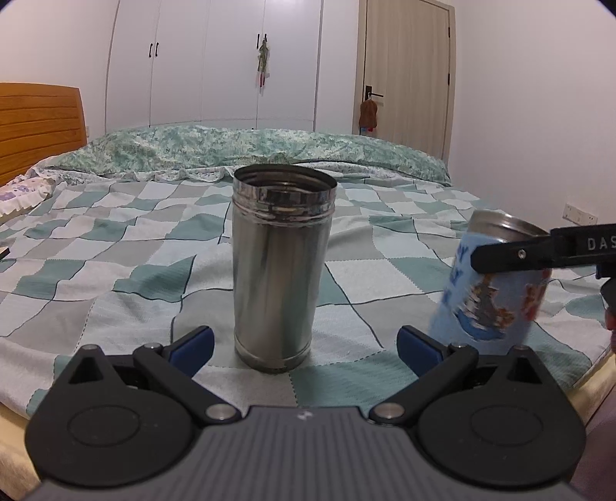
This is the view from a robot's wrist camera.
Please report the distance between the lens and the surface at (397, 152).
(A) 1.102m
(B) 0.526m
A
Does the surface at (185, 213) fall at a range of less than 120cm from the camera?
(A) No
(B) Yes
B
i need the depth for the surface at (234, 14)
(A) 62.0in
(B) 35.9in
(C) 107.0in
A
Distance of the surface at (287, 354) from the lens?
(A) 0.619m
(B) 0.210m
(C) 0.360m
B
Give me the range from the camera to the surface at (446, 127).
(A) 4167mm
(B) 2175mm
B
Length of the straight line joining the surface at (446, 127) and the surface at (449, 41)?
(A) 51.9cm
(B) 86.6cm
B
